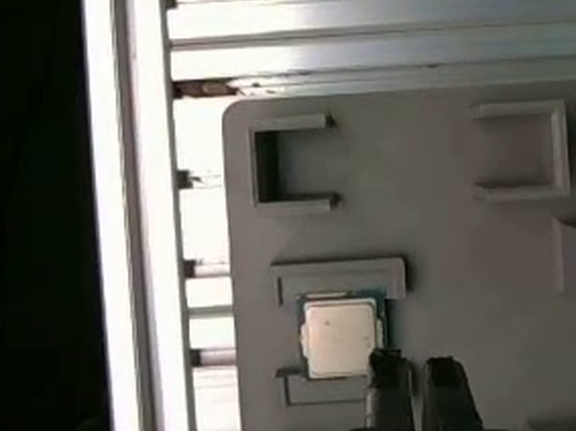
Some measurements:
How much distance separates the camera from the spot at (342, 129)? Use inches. 13.8
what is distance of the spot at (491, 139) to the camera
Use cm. 34.3
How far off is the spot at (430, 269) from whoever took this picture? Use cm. 35.2
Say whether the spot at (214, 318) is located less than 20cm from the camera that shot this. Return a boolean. False
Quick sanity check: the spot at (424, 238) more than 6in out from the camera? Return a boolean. True
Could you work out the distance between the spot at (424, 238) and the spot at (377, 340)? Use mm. 48
